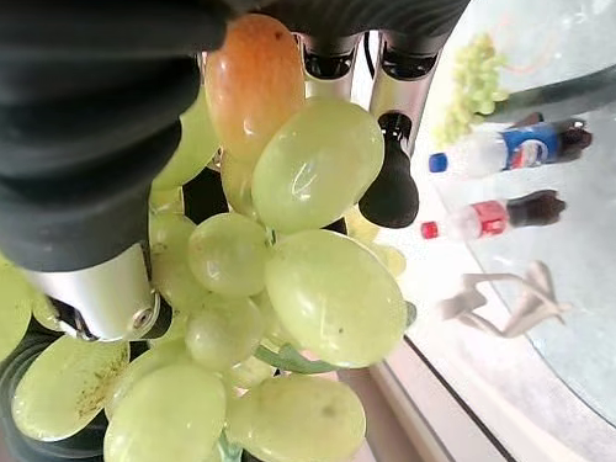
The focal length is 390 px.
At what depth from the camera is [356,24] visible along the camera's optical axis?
3.49 inches

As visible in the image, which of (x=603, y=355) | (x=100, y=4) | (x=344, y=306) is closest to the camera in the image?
(x=100, y=4)

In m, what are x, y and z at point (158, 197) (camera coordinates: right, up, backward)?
(-0.042, 0.009, -0.108)

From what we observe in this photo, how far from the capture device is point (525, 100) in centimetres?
67.3

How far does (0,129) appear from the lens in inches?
1.70

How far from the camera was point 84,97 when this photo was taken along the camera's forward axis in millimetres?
48

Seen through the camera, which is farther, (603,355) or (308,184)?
(603,355)

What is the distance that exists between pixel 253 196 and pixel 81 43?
0.185ft

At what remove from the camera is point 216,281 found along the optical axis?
0.10 m

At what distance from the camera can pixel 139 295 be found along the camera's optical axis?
0.09m

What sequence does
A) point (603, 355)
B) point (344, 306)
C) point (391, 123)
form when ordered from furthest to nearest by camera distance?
point (603, 355) > point (391, 123) > point (344, 306)

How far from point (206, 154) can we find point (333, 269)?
0.05m

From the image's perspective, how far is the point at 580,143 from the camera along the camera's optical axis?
0.56 metres

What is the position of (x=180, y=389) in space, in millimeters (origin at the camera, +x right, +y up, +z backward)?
(-33, -42, -97)

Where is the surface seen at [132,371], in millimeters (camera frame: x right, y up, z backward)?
(-47, -38, -101)

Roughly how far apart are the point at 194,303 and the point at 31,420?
47 mm

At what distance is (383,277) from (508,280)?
27.06 inches

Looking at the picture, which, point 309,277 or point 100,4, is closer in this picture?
point 100,4

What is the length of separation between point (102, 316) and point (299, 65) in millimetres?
72

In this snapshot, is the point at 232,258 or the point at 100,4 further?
the point at 232,258

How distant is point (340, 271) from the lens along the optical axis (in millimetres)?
88

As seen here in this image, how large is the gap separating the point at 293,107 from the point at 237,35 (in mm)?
20

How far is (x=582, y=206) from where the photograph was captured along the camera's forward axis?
592mm
